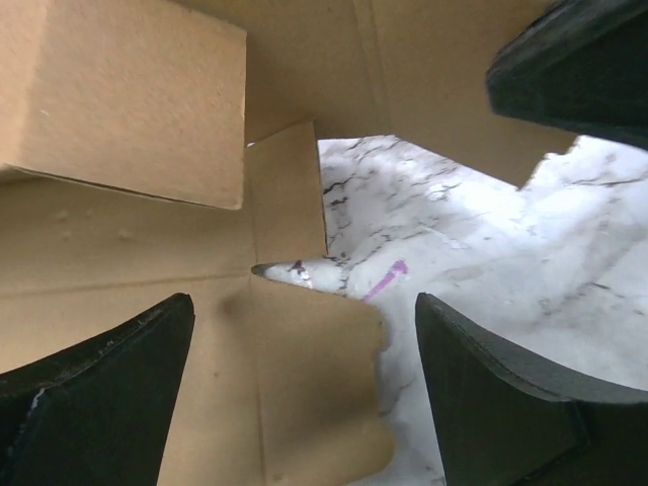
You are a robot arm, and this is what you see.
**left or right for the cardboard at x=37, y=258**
Should be left.

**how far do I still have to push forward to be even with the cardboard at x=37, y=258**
I'd say 1.6 inches.

